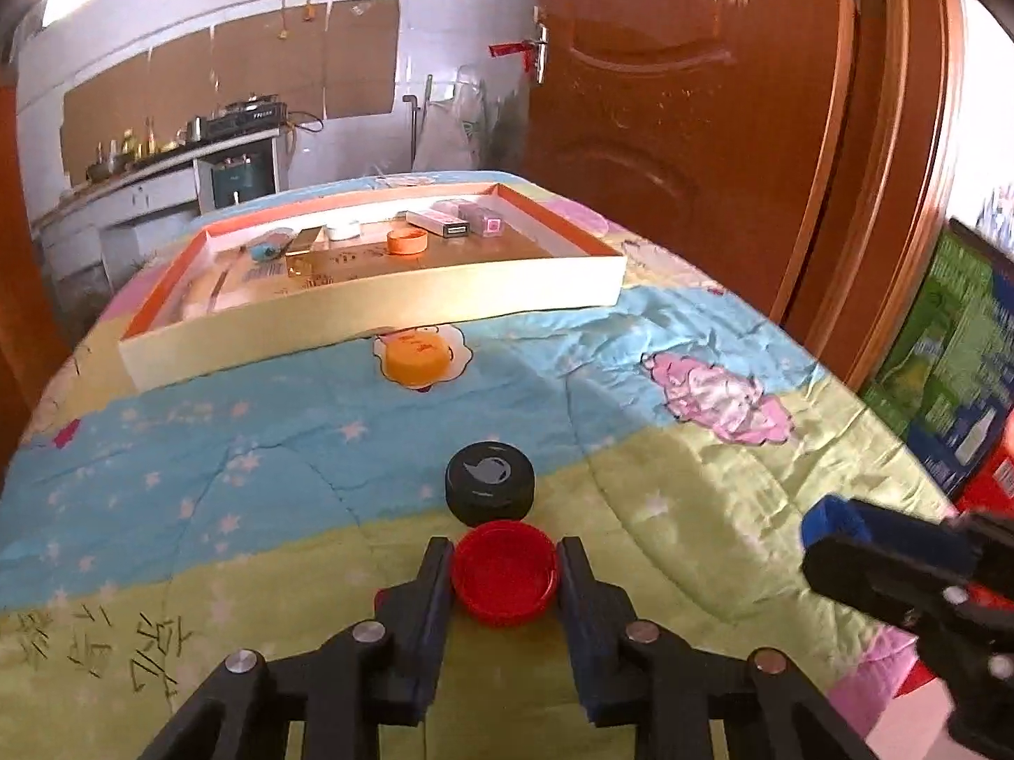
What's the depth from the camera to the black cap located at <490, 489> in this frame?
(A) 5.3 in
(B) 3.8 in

A

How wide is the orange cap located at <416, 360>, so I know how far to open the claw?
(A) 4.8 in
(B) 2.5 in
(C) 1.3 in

C

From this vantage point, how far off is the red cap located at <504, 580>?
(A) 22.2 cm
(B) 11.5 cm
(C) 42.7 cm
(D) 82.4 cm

B

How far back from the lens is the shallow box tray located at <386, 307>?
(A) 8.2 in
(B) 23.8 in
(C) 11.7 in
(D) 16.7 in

A

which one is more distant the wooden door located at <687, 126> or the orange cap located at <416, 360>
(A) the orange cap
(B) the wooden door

B

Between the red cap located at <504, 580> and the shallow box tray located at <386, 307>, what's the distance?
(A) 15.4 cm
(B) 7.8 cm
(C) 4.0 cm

A

